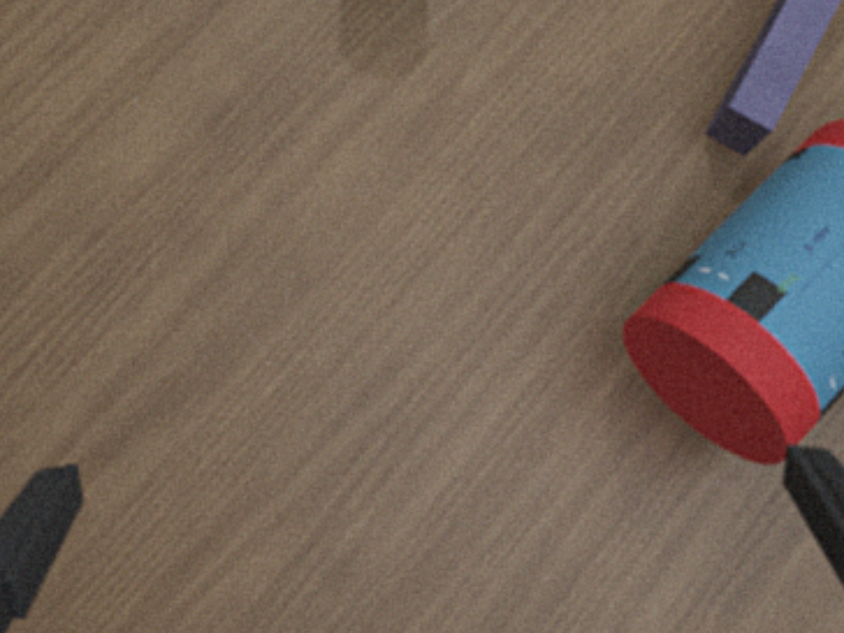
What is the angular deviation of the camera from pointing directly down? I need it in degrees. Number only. 14
